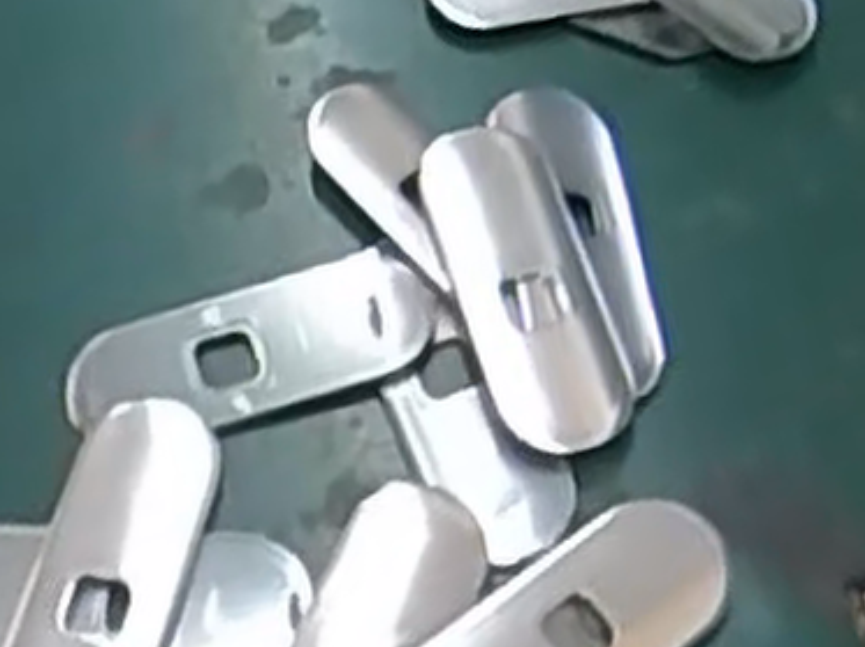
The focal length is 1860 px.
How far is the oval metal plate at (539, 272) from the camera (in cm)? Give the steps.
Endpoints: (465, 131), (586, 455)
True span ≈ 4.8 cm
Span in the image = sqrt((586 - 465)^2 + (455 - 131)^2) = 346 px
Depth = focal length * true span / span in the image = 1860 * 4.8 / 346 = 25.8 cm
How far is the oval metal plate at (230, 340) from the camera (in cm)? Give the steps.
Endpoints: (66, 415), (439, 300)
True span ≈ 5.3 cm
Span in the image = sqrt((439 - 66)^2 + (415 - 300)^2) = 390 px
Depth = focal length * true span / span in the image = 1860 * 5.3 / 390 = 25.3 cm
